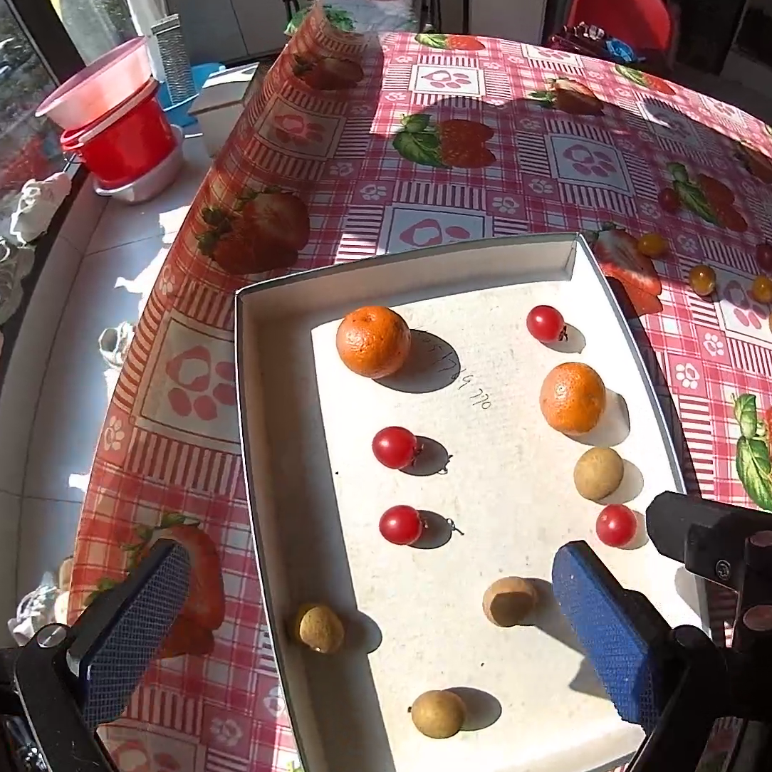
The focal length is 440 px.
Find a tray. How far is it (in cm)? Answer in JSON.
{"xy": [542, 728], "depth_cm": 17.7}
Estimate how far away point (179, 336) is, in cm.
24.4
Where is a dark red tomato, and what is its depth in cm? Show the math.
Location: (395, 446)
Edges: (373, 438), (416, 455)
Apparent size = sqrt((416 - 373)^2 + (455 - 438)^2) = 46 px
True size ≈ 2.3 cm
Distance from the camera = focal length * true size / apparent size = 440 * 2.3 / 46 = 22.0 cm
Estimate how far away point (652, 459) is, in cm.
20.7
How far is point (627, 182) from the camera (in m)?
0.290
